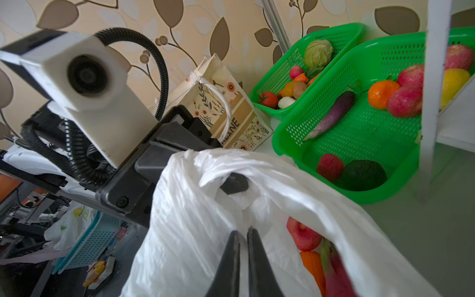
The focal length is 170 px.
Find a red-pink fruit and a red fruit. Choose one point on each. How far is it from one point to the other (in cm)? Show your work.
Red-pink fruit: pixel (404, 101), depth ≈ 32.3 cm
Red fruit: pixel (307, 239), depth ≈ 30.9 cm
Offset in the image plane ≈ 31.2 cm
Depth offset = 32.3 − 30.9 = 1.4 cm
Distance = √(offset in the image plane² + depth offset²) = √(31.2² + 1.4²) = 31.2 cm
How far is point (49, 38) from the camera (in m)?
0.09
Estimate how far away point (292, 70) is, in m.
0.65
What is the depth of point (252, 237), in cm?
8.3
